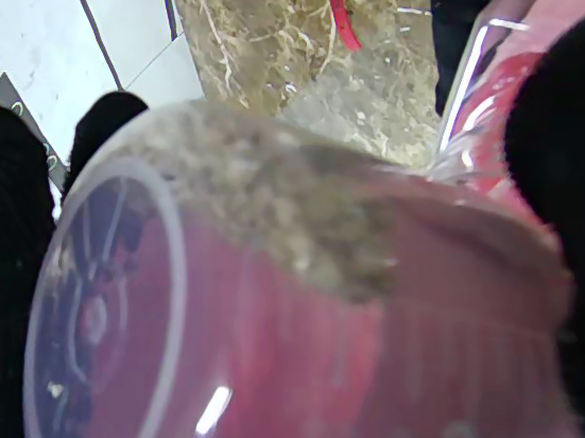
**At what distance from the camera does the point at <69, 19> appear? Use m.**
0.71 m

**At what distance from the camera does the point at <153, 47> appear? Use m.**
0.90 m

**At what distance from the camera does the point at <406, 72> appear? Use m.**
0.61 m

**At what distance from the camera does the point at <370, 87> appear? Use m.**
0.66 m

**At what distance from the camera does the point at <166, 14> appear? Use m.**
0.89 m

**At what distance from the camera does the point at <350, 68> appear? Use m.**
0.65 m

